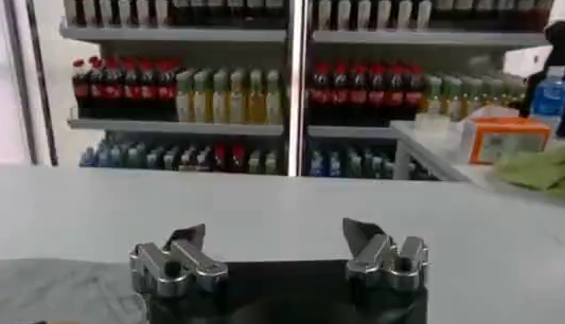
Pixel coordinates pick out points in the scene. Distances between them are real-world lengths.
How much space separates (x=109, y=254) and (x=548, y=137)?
85.5cm

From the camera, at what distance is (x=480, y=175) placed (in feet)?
2.366

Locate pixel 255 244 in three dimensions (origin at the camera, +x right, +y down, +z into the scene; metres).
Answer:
(-0.033, 0.102, 0.436)

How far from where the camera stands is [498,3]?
1279 mm

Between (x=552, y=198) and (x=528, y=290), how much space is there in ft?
1.070

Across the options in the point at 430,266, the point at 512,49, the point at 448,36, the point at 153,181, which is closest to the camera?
the point at 430,266

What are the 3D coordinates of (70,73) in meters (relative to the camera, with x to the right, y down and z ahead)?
(-1.228, -0.511, 1.962)

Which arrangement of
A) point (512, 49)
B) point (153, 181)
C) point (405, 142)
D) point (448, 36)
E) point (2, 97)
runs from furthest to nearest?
point (2, 97) → point (512, 49) → point (448, 36) → point (405, 142) → point (153, 181)

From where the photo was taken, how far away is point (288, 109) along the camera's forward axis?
1277 millimetres

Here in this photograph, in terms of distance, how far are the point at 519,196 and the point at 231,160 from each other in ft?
3.408

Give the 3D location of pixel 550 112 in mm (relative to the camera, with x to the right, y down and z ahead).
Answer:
(637, -117, 851)

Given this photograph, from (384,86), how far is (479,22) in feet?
1.394

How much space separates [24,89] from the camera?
1.987 meters

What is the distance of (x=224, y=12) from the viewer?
1331 mm

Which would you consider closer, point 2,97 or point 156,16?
point 156,16

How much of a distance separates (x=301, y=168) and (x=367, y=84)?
1.355 feet

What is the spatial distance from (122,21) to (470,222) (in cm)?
138.0

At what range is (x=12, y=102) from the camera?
6.663 ft

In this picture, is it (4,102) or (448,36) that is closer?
(448,36)

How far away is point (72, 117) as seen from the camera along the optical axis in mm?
1420

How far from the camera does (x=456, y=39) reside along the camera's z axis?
128.6 cm

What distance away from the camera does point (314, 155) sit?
4.979ft

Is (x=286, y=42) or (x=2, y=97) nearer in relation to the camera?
(x=286, y=42)
